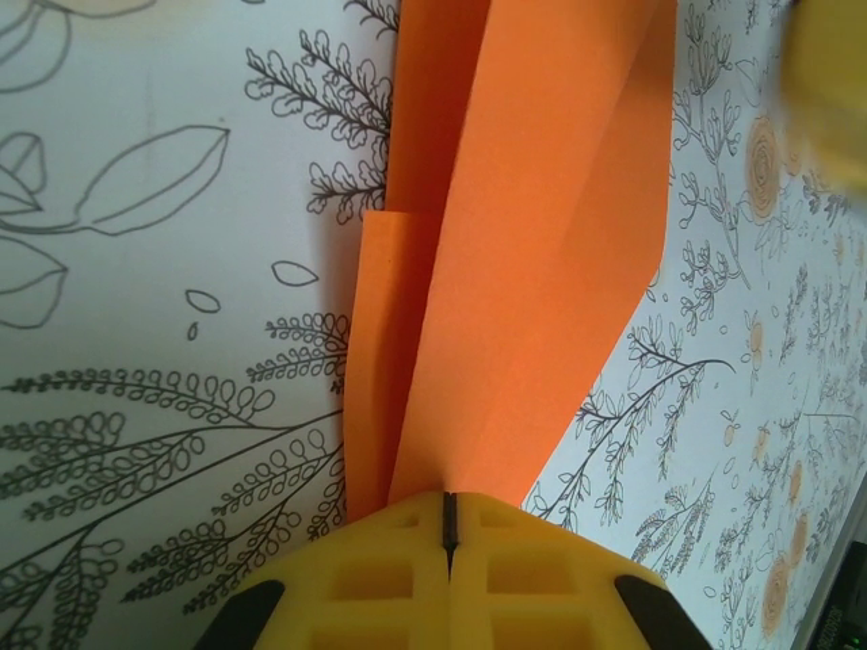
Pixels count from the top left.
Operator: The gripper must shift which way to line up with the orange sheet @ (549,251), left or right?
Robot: right
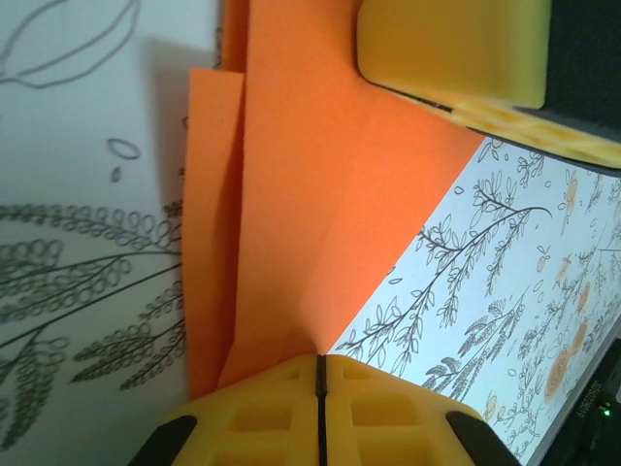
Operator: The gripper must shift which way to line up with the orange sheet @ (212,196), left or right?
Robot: left
